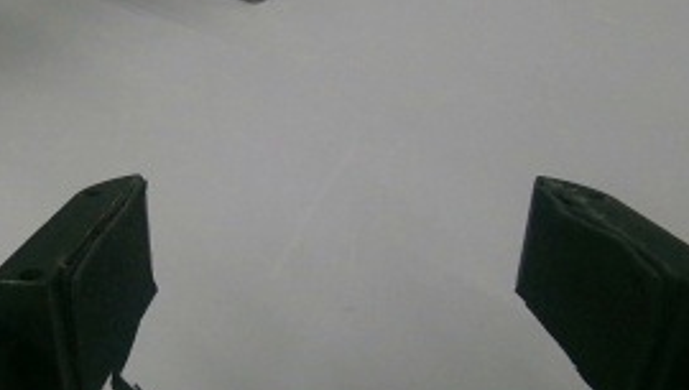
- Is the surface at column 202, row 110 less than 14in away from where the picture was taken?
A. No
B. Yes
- B. Yes
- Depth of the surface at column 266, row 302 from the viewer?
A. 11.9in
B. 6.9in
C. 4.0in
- B. 6.9in
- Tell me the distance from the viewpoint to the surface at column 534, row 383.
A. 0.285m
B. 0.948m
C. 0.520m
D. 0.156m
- D. 0.156m
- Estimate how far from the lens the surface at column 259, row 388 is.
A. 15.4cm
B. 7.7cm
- A. 15.4cm
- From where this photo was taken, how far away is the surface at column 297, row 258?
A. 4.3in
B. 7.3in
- B. 7.3in
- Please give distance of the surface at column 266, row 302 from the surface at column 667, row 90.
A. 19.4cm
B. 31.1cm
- A. 19.4cm
